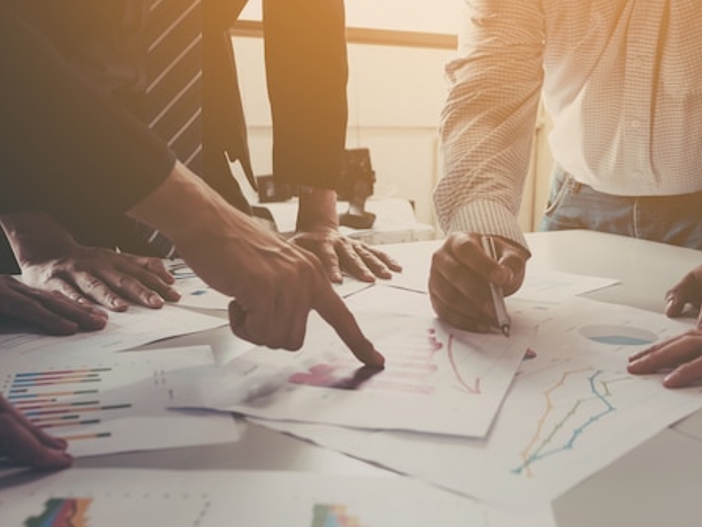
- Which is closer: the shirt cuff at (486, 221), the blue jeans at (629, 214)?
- the shirt cuff
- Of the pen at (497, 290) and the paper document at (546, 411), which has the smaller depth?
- the paper document
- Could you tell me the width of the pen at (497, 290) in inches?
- ~0.3 inches
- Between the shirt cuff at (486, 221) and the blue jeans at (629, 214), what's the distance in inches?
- ~13.6 inches
